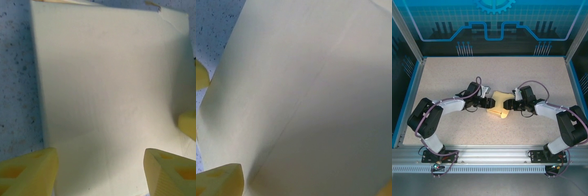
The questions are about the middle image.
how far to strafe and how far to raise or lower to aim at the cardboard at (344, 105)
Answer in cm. 1.4cm to the right / 3.5cm up
